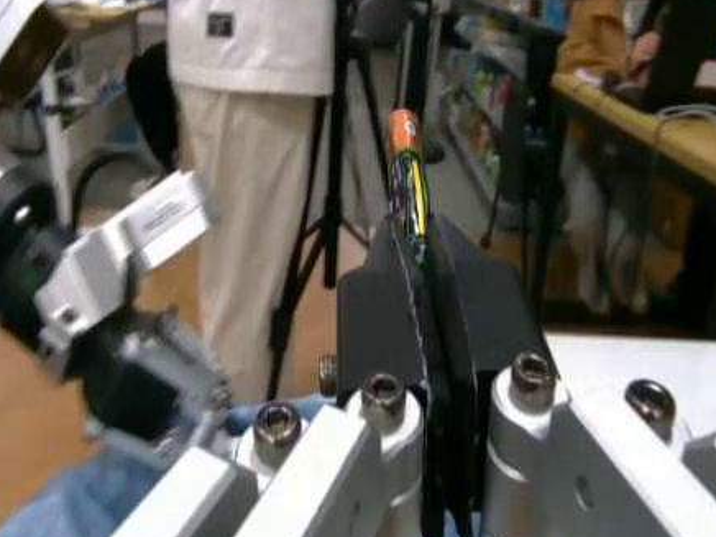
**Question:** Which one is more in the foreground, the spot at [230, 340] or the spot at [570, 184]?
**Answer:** spot at [230, 340]

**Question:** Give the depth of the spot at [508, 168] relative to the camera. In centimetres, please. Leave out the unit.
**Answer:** 218

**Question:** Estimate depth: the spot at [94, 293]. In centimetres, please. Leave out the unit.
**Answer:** 23

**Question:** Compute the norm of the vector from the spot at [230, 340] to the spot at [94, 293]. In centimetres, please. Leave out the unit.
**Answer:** 84

